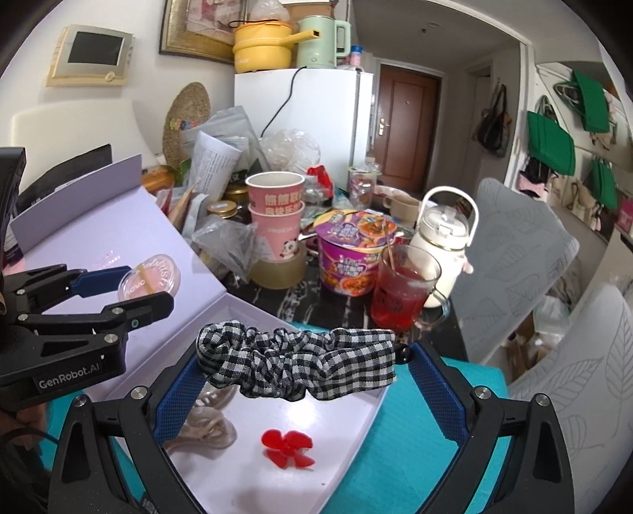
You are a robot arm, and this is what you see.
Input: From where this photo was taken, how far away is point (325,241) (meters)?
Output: approx. 0.354 meters
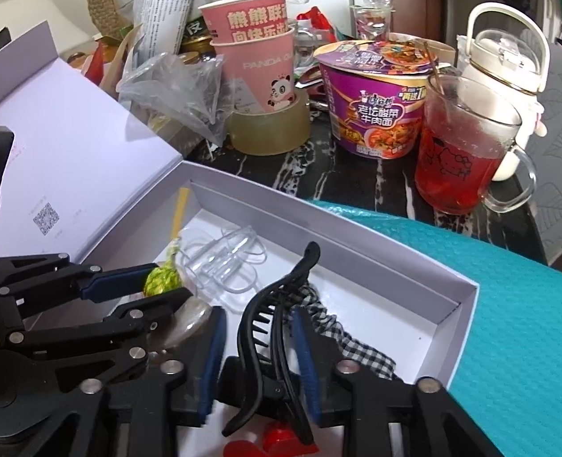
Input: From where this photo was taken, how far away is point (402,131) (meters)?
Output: approx. 0.244 meters
